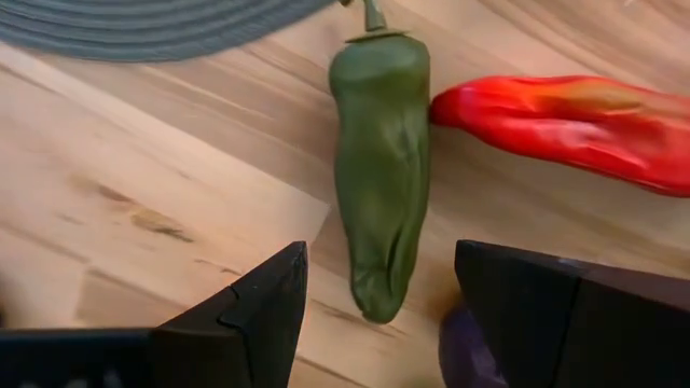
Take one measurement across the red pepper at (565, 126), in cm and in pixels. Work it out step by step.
Physical size ≈ 3.0 cm
Endpoints: (557, 162), (578, 76)
Apparent size = √((578 - 557)² + (162 - 76)²) = 89 px
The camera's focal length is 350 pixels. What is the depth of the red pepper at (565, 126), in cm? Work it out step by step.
Depth = focal length · physical size / apparent size = 350 · 3.0 / 89 = 11.8 cm
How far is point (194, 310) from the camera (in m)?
0.064
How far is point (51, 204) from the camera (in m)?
0.176
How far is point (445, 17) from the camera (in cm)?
14.0
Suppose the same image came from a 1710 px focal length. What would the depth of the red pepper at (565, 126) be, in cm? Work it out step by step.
Depth = focal length · physical size / apparent size = 1710 · 3.0 / 89 = 57.6 cm
